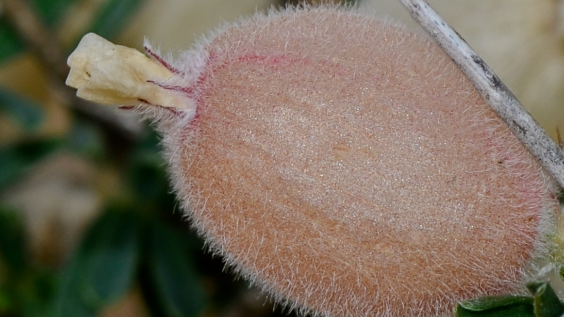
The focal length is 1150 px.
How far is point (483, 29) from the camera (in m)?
0.07
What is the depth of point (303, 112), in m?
0.05
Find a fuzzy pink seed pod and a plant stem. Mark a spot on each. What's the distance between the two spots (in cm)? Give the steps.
Fuzzy pink seed pod: at (350, 171), depth ≈ 4.7 cm
Plant stem: at (474, 70), depth ≈ 4.9 cm
Offset across the image ≈ 0.7 cm
Depth offset = 4.9 − 4.7 = 0.2 cm
Total distance = √(offset across the image² + depth offset²) = √(0.7² + 0.2²) = 0.7 cm
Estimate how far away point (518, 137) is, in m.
0.05
